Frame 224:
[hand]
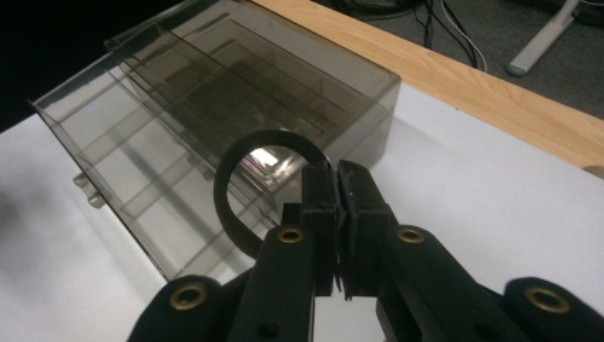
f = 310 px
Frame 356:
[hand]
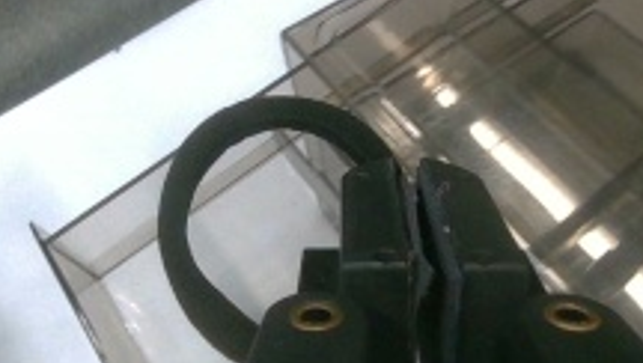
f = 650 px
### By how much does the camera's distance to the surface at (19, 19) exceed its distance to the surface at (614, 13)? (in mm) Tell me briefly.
Estimated 1014 mm.

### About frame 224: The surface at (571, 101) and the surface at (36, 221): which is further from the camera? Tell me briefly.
The surface at (571, 101).

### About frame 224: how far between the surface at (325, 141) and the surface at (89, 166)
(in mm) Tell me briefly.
Straight line: 184 mm.

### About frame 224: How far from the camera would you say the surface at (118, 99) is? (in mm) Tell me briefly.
307 mm or so.

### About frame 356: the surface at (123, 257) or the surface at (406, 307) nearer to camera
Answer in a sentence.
It's the surface at (406, 307).

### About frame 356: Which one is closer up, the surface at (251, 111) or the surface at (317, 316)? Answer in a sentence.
The surface at (317, 316) is the nearer one.

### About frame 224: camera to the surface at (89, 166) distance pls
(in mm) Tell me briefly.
Looks like 238 mm.

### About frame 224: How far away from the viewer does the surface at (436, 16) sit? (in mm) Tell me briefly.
Somewhere near 1461 mm.

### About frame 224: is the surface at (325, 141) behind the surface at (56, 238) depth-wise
no

